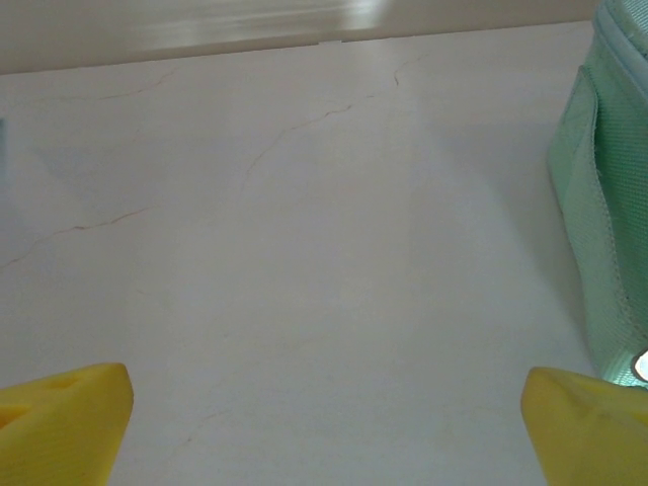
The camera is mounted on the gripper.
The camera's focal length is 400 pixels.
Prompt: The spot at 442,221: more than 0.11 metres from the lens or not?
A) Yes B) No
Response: A) Yes

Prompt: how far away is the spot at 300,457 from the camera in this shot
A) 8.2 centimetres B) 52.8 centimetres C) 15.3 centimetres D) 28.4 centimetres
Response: C) 15.3 centimetres

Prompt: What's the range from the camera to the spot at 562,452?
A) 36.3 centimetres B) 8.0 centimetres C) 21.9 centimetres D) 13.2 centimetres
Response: B) 8.0 centimetres

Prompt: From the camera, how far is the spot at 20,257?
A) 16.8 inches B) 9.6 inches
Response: B) 9.6 inches

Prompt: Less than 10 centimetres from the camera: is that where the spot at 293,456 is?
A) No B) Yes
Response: A) No

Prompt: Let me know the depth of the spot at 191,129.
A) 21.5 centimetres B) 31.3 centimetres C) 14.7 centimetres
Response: B) 31.3 centimetres

